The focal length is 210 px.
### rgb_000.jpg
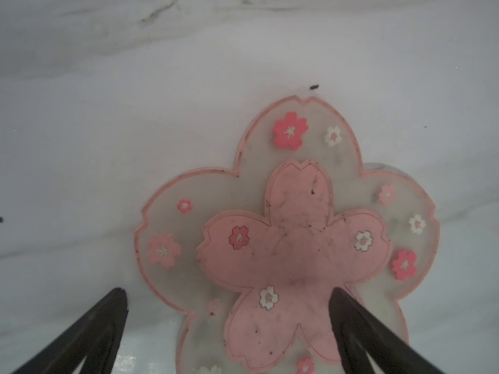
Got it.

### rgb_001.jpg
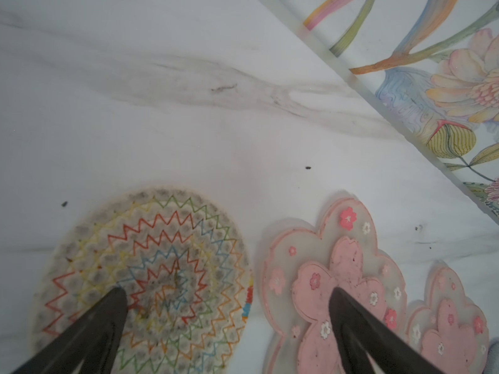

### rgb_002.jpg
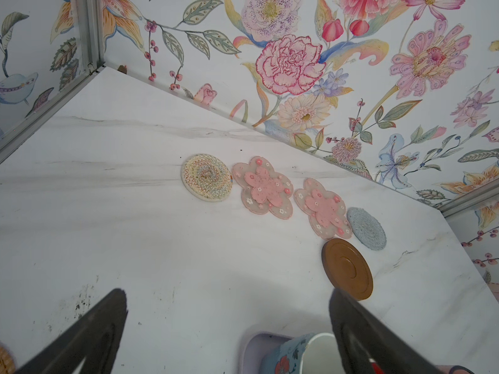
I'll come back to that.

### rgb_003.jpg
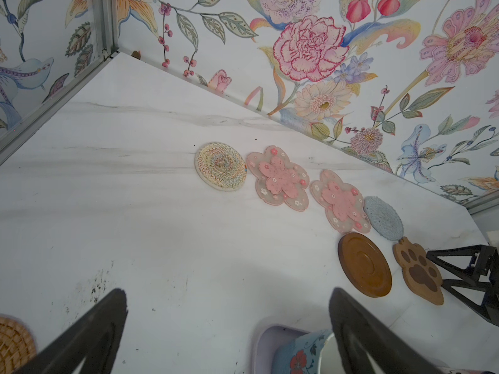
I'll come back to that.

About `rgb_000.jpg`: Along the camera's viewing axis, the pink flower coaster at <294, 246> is 11.0 centimetres out.
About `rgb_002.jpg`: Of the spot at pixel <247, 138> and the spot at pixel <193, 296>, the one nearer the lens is the spot at pixel <193, 296>.
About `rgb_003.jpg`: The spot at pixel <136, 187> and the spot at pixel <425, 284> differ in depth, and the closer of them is the spot at pixel <136, 187>.
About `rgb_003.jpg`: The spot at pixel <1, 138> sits 29.5 centimetres from the camera.
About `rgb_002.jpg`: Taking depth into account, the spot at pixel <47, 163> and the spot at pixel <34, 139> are 4.8 centimetres apart.
